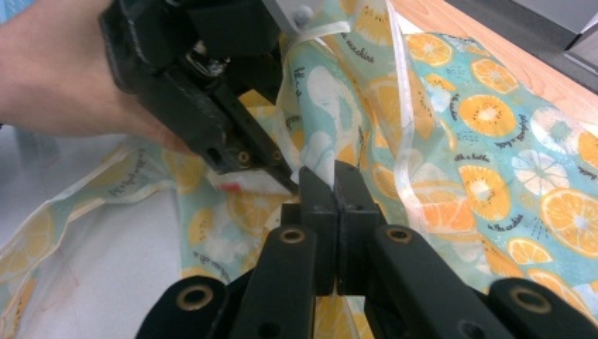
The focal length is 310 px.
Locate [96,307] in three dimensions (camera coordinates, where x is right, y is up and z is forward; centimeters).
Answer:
(-12.9, -8.8, 19.4)

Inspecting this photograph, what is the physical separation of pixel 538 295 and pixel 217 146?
0.104 meters

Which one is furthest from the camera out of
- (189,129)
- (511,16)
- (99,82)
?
(511,16)

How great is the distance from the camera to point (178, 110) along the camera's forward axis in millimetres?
105

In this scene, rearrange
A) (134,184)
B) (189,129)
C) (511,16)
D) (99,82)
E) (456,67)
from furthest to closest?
(511,16) > (456,67) > (134,184) > (99,82) > (189,129)

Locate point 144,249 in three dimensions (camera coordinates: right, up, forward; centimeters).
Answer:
(-10.7, -5.6, 21.3)

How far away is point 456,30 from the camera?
1.228ft

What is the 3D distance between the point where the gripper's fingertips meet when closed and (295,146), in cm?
4.6

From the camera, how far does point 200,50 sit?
0.119m

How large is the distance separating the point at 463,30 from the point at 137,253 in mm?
423

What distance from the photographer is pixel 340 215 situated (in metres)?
0.081

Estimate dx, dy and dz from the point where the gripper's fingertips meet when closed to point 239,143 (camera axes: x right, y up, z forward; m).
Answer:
(-0.035, 0.018, 0.023)

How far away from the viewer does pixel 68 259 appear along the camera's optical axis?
0.689 ft

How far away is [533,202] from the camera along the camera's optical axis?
22.6 cm

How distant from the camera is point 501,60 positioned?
0.348 m

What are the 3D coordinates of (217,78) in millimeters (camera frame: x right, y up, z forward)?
(-33, 37, 125)

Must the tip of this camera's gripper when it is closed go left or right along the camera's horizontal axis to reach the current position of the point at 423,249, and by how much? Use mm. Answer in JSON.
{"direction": "right", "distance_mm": 19}

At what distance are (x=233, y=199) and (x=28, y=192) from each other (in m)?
0.163

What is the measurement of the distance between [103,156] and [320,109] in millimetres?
214

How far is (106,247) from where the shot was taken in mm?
214

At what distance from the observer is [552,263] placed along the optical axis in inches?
8.00

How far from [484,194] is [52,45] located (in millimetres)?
275

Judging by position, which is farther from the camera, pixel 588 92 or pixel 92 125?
pixel 588 92

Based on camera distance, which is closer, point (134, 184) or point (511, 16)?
point (134, 184)

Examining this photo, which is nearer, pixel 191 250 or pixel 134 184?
pixel 191 250

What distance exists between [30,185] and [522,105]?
41.8 centimetres

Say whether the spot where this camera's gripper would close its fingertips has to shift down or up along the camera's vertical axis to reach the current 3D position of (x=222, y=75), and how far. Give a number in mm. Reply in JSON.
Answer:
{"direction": "up", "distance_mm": 46}
